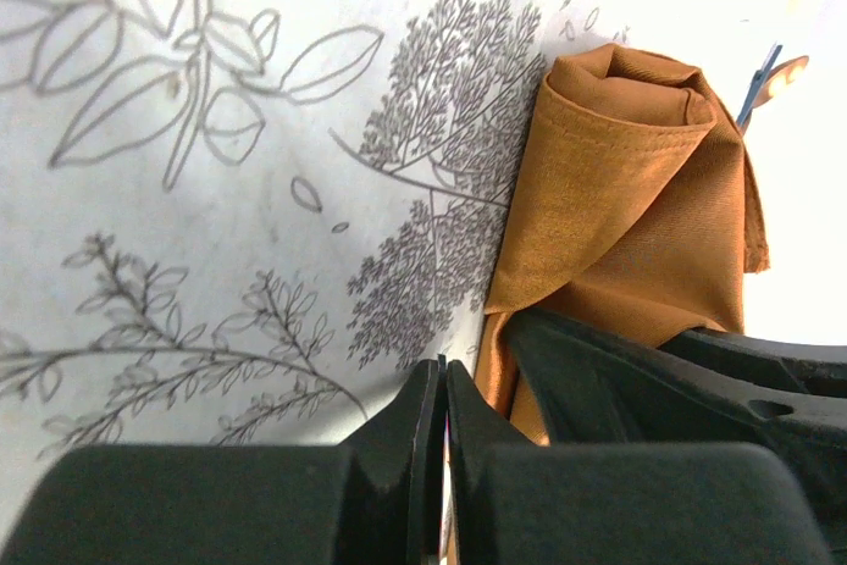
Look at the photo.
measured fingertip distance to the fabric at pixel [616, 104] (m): 0.084
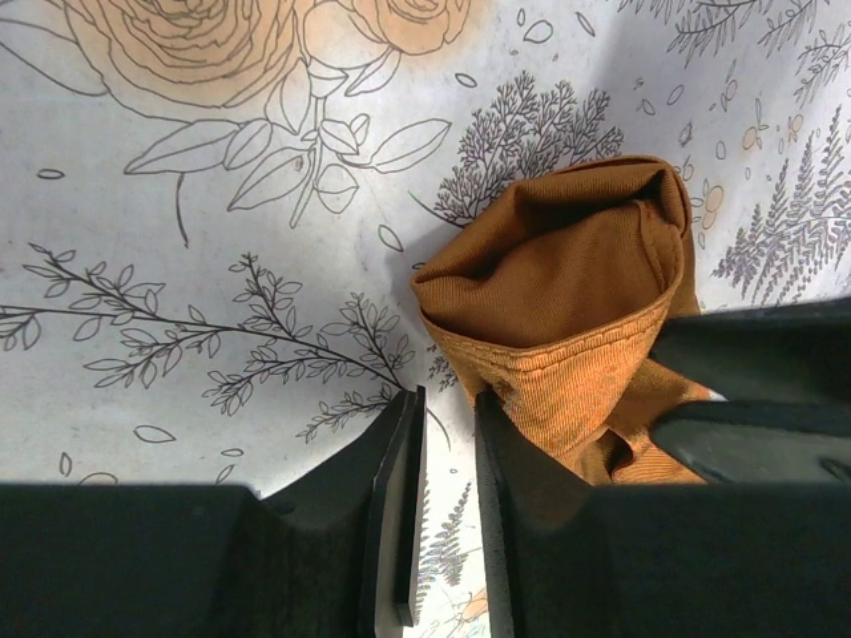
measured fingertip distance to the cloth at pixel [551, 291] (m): 0.042
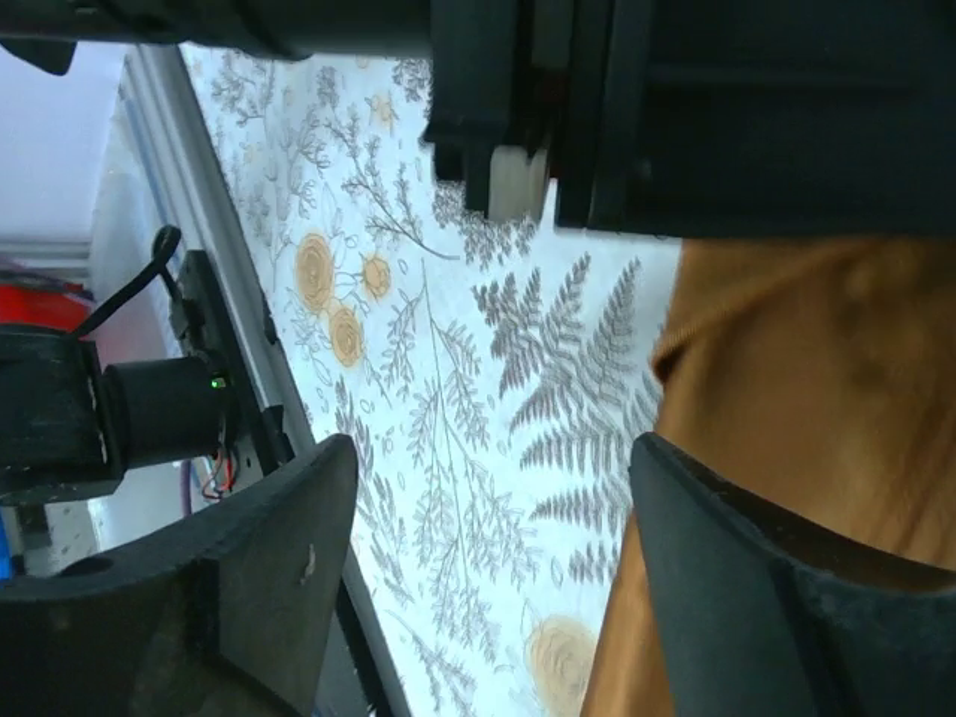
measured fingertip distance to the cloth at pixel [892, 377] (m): 0.083
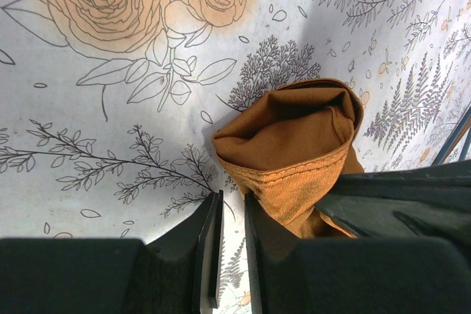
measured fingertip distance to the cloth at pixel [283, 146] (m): 0.041
